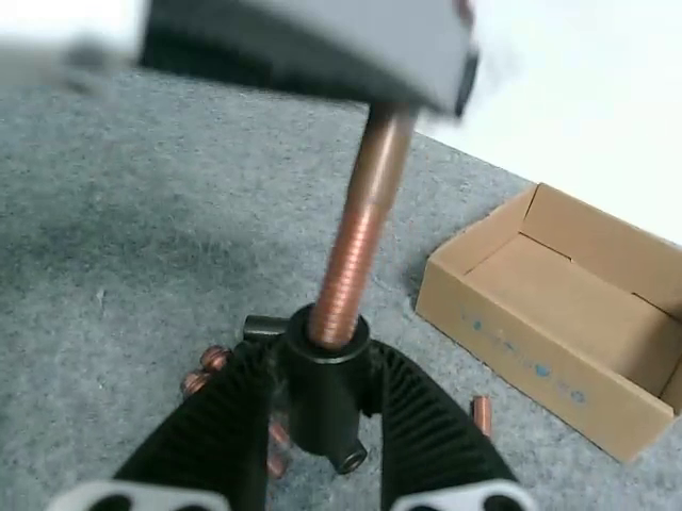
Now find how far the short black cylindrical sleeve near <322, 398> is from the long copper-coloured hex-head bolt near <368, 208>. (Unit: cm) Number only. 4.6
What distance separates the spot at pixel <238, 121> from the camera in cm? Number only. 52.6
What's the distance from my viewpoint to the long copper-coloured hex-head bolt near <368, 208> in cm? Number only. 10.0
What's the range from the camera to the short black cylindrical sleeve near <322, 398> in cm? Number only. 11.1
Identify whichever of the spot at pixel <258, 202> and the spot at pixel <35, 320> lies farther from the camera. spot at pixel <258, 202>
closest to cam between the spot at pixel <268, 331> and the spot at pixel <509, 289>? spot at pixel <268, 331>
